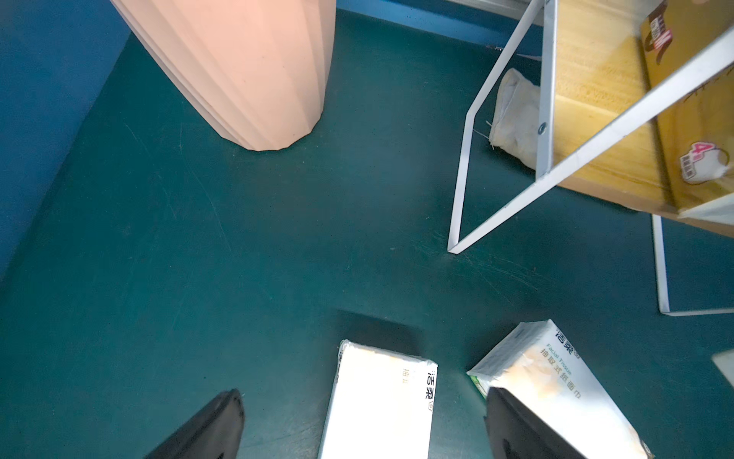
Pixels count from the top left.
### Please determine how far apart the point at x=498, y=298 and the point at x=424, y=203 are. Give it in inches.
5.3 inches

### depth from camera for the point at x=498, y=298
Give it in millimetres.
298 millimetres

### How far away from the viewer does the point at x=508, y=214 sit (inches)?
8.0 inches

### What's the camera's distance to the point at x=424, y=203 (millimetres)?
318 millimetres

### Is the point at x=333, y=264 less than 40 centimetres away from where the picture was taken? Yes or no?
Yes

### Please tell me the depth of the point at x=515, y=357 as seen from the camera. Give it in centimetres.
23.8 centimetres

